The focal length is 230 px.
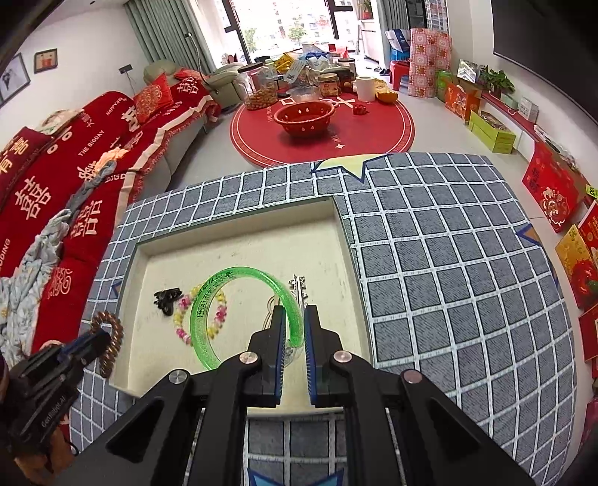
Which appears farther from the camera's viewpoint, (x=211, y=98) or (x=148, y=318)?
(x=211, y=98)

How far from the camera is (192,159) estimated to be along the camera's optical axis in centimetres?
161.9

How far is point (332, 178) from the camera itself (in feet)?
1.045

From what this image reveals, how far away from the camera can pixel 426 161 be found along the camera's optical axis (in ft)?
0.979

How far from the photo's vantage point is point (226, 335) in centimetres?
21.8

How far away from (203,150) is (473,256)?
1.966m

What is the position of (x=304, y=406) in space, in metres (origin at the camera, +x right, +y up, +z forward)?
(0.010, -0.130, 0.168)

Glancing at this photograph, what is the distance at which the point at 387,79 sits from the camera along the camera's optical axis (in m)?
2.050

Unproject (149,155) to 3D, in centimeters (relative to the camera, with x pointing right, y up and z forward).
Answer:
(-79.3, 55.4, 100.7)

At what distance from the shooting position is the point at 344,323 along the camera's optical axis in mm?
203

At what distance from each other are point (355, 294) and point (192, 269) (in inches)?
7.82

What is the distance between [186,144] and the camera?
1.464m

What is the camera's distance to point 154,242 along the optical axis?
0.941ft

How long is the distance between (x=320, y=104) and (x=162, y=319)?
706mm

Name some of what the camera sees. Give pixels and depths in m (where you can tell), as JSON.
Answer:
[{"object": "green bangle", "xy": [209, 298]}, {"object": "checked grey tabletop", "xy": [449, 262], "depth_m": 0.210}]

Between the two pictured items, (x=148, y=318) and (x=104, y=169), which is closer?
(x=148, y=318)

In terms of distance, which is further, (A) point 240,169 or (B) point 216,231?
(A) point 240,169

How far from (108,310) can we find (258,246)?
0.913 ft
